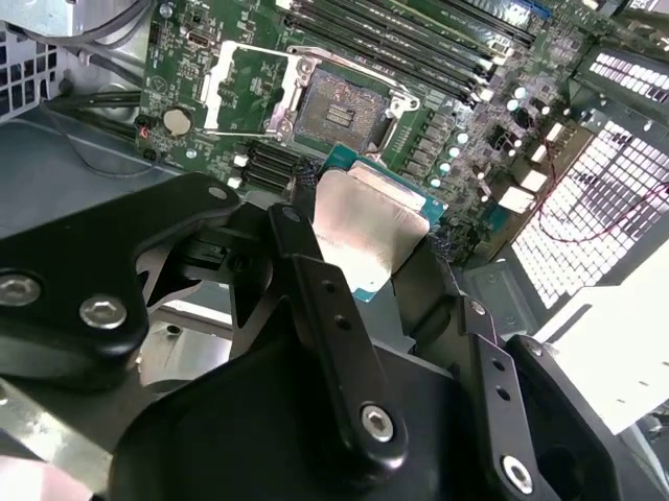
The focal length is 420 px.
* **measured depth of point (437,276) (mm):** 133
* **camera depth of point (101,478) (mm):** 58
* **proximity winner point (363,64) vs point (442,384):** point (442,384)
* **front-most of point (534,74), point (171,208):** point (171,208)
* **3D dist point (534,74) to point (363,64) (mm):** 122
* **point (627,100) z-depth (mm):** 240
